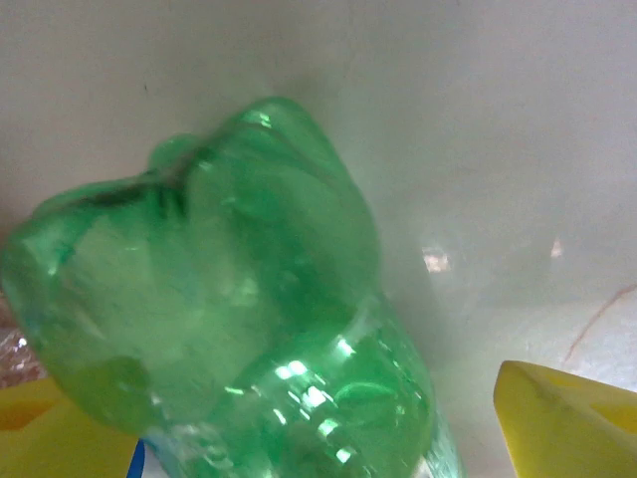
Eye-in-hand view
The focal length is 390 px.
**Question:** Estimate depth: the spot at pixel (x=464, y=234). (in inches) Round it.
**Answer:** Around 4 in.

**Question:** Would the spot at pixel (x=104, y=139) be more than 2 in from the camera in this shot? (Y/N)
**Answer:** Y.

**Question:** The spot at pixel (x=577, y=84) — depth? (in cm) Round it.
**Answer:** Around 8 cm.

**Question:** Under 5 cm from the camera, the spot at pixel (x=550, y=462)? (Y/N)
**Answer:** N.

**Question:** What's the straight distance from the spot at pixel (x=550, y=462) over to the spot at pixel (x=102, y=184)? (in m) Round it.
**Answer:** Around 0.12 m.

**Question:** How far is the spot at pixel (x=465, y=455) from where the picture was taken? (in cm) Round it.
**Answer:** Around 14 cm.

